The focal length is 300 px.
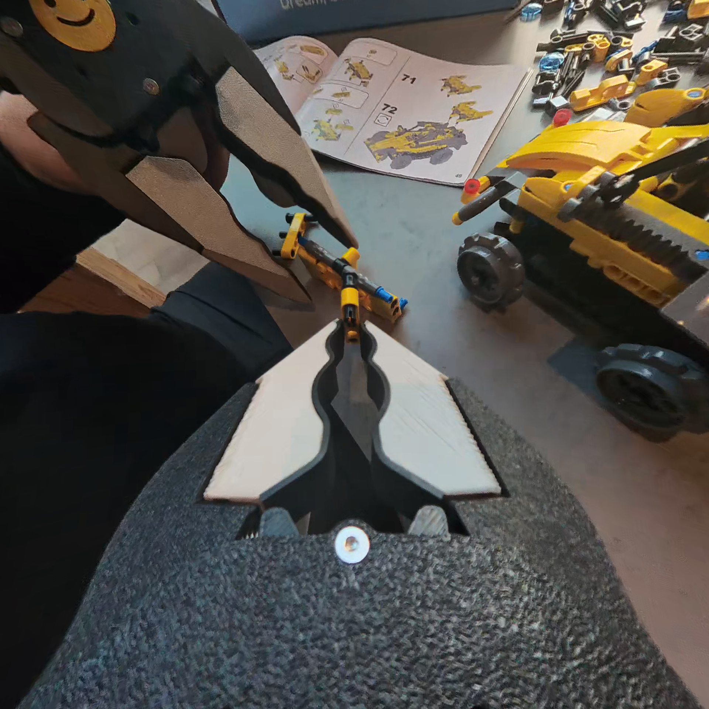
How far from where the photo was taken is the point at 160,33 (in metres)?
0.124

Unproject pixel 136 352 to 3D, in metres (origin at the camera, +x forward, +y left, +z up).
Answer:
(0.224, 0.164, 0.001)

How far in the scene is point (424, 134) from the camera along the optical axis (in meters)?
0.228

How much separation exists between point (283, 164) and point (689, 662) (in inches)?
10.14

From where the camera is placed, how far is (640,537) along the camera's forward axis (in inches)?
4.52

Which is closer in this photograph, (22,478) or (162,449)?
(22,478)

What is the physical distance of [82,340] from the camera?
0.206m

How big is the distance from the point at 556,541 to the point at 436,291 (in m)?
0.141

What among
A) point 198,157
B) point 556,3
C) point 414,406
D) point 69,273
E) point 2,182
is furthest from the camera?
point 69,273

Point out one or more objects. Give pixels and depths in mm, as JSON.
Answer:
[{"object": "open instruction booklet", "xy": [403, 115], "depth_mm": 239}, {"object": "assembly", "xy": [377, 297], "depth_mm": 153}]

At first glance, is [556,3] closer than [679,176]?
No

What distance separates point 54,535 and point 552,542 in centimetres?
20.6

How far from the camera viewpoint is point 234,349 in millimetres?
304

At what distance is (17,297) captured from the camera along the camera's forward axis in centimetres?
27.0

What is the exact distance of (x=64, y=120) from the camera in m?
0.117

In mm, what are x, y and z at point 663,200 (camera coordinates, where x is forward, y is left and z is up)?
(106, -110, 55)

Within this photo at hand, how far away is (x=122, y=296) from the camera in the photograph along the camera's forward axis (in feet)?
2.725

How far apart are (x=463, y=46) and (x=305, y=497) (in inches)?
14.59
